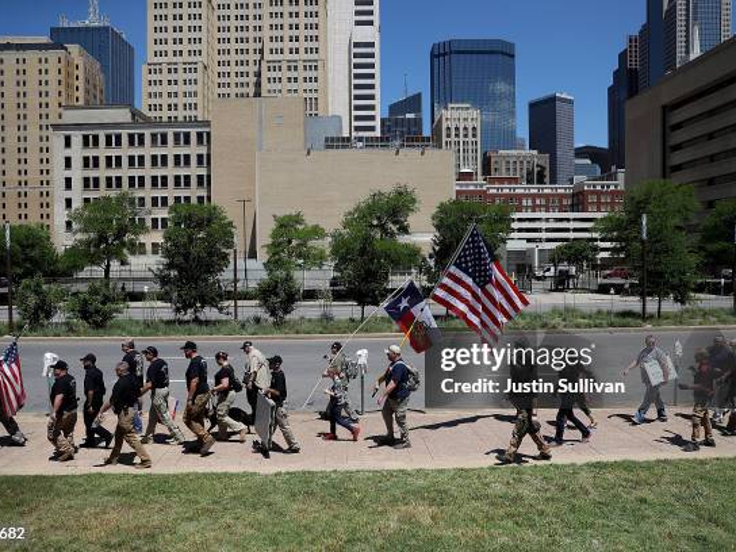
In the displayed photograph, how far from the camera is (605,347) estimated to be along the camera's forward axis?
83.2ft

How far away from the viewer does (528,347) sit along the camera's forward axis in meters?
12.1

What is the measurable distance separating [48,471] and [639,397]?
12.5m

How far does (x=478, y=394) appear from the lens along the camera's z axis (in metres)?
15.4

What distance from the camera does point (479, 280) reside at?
1373cm

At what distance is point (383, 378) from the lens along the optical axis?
11.9 meters

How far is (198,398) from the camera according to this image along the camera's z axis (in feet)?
37.4

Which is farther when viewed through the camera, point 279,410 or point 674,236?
point 674,236

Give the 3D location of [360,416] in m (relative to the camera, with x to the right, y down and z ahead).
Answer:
(-0.16, 2.93, 14.42)

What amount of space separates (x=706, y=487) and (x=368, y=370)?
1183cm

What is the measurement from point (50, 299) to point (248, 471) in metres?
23.3

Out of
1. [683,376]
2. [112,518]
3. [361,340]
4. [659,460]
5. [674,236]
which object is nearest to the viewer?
[112,518]

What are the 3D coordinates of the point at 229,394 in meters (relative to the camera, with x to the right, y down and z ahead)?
(-2.49, 2.12, 12.31)

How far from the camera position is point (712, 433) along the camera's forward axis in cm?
1252

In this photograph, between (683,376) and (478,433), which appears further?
(683,376)

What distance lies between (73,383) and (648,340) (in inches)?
411

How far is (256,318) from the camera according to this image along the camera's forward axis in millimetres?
33092

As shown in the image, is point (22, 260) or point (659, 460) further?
point (22, 260)

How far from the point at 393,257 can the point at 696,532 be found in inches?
1561

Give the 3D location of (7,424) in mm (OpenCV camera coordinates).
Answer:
(-6258, 2572, 11820)

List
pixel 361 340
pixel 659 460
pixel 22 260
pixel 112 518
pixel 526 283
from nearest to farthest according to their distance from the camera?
pixel 112 518 < pixel 659 460 < pixel 361 340 < pixel 22 260 < pixel 526 283

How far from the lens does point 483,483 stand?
32.2ft

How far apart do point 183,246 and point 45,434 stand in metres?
20.1
